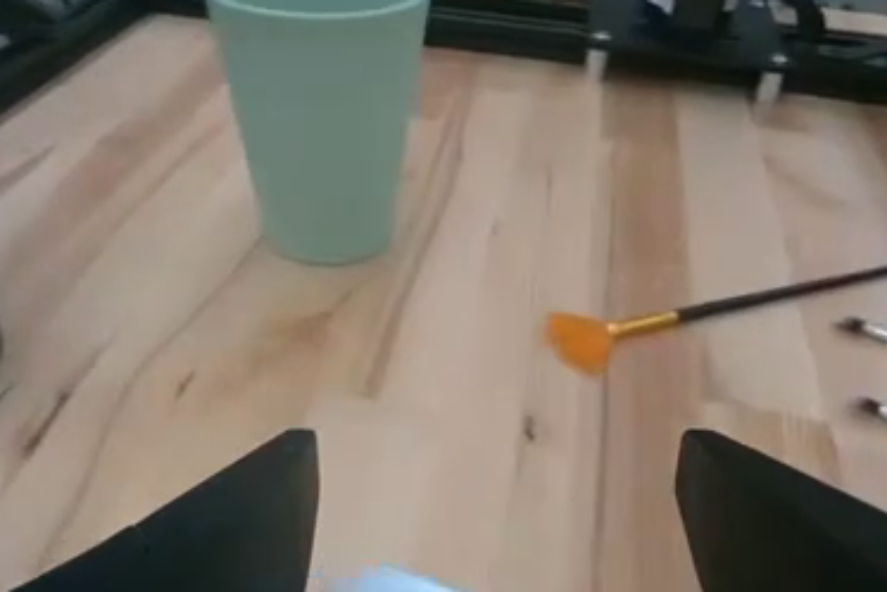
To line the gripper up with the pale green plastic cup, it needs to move 6.0cm left.
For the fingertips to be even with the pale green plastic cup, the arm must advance 17.0cm.
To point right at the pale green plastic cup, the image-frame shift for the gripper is up.
